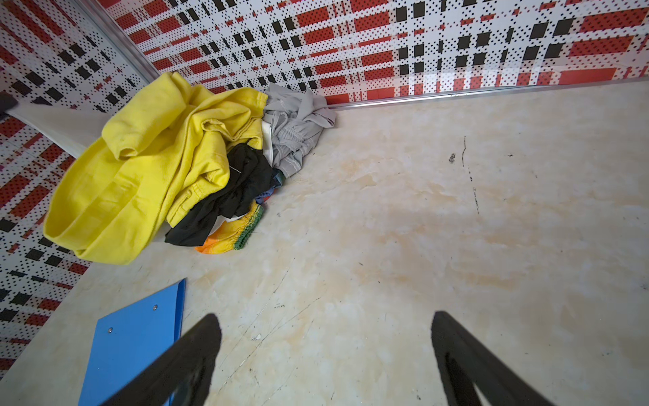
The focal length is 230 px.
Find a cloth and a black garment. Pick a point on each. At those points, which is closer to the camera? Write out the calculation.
Cloth: pixel (154, 165), depth ≈ 34.4 cm
Black garment: pixel (251, 171), depth ≈ 38.5 cm
Compare the depths: 34.4 < 38.5
Answer: cloth
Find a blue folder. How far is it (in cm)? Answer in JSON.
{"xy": [136, 333], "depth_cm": 36.7}
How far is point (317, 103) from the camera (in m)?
0.492
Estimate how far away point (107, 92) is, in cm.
59.0
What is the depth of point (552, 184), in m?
0.303
